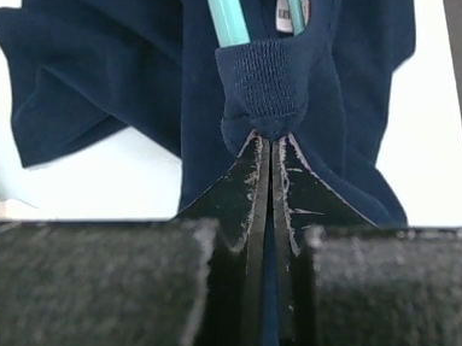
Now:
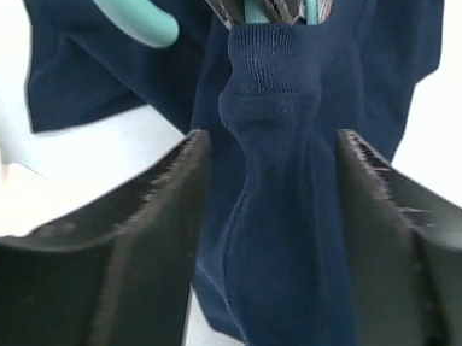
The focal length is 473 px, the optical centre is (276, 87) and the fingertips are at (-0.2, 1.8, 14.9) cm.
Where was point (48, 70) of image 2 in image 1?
[30, 104]
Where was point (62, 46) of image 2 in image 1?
[39, 79]
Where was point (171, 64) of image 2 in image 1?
[148, 84]
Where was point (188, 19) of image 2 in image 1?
[159, 38]
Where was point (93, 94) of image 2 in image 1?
[76, 123]
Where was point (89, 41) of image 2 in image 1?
[65, 71]
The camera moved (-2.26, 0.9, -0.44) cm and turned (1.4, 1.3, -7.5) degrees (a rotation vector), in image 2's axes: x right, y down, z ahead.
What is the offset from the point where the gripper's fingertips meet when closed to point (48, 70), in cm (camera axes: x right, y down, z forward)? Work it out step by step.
Same point in image 1: (30, 104)
Lens distortion: small
Corrected for the turn = (30, 104) rotated by (-1.4, -1.3, 7.5) degrees = (15, 82)
Shift in x = 15 - 48 = -33 px
Pixels from centre = 15 - 276 = -261 px
Depth = (focal length * move right - pixels from centre * move ahead) / shift = (473 * (-2.26) - (-261) * (-0.44)) / (-33) = (-1068.98 - 114.84) / (-33) = -1183.82 / (-33) = 35.9 cm
Right of the camera = (x - centre x) * depth / focal length = (48 - 276) * 35.9 / 473 = -17.3 cm
Down from the camera = (y - centre y) * depth / focal length = (70 - 87) * 35.9 / 473 = -1.3 cm
From the fingertips = (right, down, depth) - fingertips = (-17.3, -1.3, 35.9) - (-0.2, 1.8, 14.9) = (-17.1, -3.1, 21.0) cm
Between the fingers? no
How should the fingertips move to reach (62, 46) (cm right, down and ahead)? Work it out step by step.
Same point in image 1: (39, 79)
Lens distortion: small
Corrected for the turn = (39, 79) rotated by (-1.4, -1.3, 7.5) degrees = (28, 59)
Shift in x = 28 - 62 = -34 px
Pixels from centre = 28 - 276 = -248 px
Depth = (focal length * move right - pixels from centre * move ahead) / shift = (473 * (-2.26) - (-248) * (-0.44)) / (-34) = (-1068.98 - 109.12) / (-34) = -1178.1 / (-34) = 34.6 cm
Right of the camera: about -15.9 cm
Down from the camera: about -3.0 cm
From the fingertips = (right, down, depth) - fingertips = (-15.9, -3.0, 34.6) - (-0.2, 1.8, 14.9) = (-15.7, -4.8, 19.7) cm
Between the fingers? no
